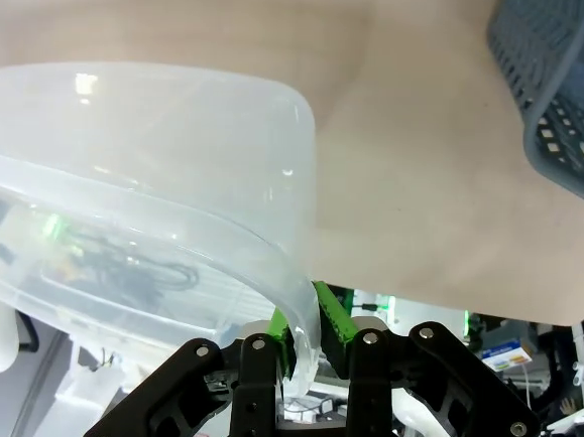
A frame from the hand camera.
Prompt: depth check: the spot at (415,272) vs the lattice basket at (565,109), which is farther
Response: The spot at (415,272).

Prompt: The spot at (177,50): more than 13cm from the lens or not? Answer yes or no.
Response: Yes.

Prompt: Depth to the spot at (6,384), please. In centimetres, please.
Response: 222.6cm.

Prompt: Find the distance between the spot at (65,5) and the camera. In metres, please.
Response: 0.240m.

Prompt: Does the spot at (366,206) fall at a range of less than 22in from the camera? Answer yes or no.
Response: Yes.

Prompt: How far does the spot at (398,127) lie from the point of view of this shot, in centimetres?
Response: 27.6cm.

